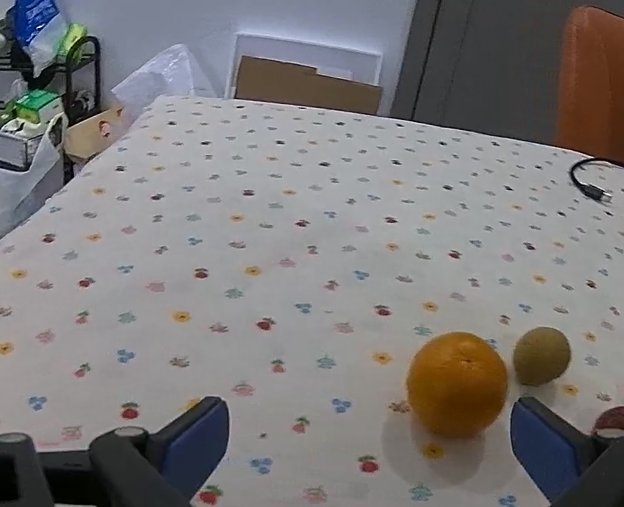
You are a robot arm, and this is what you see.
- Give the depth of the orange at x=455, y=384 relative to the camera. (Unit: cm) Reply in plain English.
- The orange at x=455, y=384 is at a depth of 17.8 cm.
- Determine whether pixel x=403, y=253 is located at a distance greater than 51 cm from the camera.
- Nope
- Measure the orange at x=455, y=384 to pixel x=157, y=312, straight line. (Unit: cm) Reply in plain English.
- The distance from the orange at x=455, y=384 to pixel x=157, y=312 is 13.2 cm.
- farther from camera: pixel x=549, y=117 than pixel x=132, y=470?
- Yep
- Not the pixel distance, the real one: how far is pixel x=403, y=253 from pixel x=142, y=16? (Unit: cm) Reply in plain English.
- Measured in 3D, the distance from pixel x=403, y=253 to pixel x=142, y=16 is 160.2 cm.
